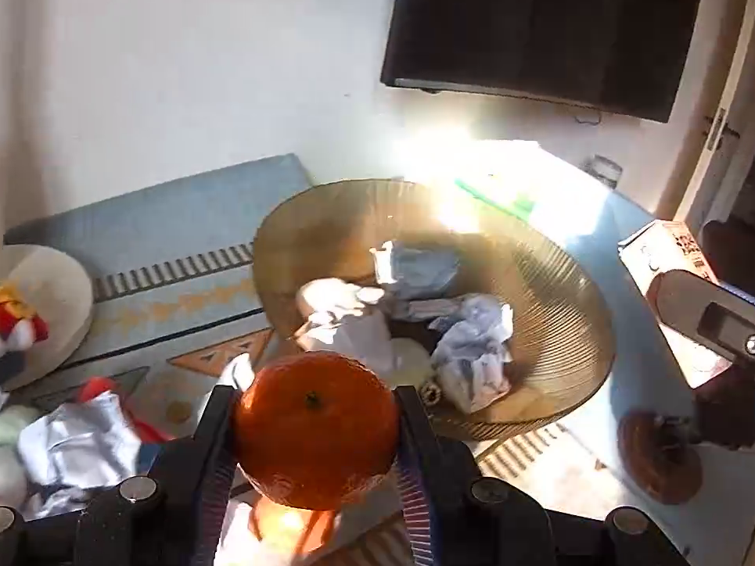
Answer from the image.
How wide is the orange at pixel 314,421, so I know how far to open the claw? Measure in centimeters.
3.6 cm
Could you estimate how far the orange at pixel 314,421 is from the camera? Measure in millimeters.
97 mm
